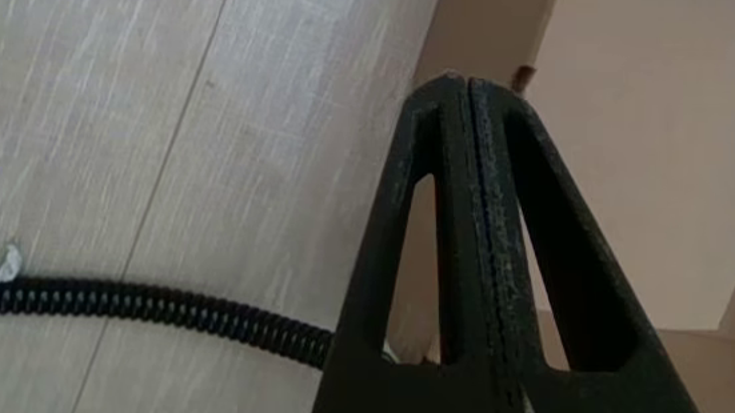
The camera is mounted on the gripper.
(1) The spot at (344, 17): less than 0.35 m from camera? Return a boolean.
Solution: false
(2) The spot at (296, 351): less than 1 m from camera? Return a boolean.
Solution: true
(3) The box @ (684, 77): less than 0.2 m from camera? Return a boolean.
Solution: false
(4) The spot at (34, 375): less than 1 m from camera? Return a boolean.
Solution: true
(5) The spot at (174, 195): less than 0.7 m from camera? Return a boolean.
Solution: true
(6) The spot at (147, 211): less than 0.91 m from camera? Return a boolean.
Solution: true
